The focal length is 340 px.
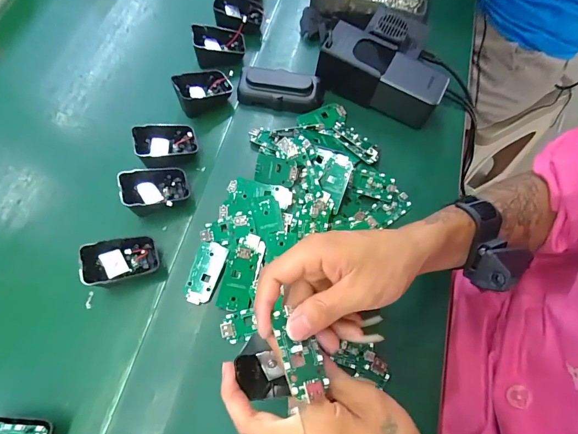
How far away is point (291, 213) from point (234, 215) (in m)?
0.063

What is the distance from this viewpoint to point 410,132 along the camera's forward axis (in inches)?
17.56

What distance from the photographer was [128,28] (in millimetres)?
514

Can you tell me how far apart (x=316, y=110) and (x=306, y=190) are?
0.128 m

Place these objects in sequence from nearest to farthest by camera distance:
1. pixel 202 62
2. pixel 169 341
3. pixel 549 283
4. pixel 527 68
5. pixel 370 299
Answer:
pixel 370 299 → pixel 169 341 → pixel 549 283 → pixel 202 62 → pixel 527 68

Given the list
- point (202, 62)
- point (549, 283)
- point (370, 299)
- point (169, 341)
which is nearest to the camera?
point (370, 299)

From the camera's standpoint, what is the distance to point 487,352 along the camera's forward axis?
37.1 centimetres

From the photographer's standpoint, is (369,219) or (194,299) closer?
(194,299)

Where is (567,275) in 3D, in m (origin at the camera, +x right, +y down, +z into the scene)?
(0.294, 0.062, 0.345)

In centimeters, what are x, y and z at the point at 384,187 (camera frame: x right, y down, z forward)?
(11.3, -3.4, 39.7)

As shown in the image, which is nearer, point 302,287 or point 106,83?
point 302,287

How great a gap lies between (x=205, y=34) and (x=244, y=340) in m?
0.399

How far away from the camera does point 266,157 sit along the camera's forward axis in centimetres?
38.9

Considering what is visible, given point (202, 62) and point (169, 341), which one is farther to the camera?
point (202, 62)

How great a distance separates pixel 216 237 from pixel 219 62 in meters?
0.260

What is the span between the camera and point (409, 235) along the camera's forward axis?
0.252 m

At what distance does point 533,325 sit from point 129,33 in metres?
0.654

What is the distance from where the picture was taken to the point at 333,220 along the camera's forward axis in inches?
14.85

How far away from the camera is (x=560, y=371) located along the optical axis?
0.289 meters

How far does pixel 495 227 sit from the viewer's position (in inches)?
11.97

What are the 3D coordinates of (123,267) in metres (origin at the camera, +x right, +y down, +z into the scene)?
(-0.170, 0.053, 0.346)

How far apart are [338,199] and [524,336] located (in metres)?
0.256

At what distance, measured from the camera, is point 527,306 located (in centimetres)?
37.5
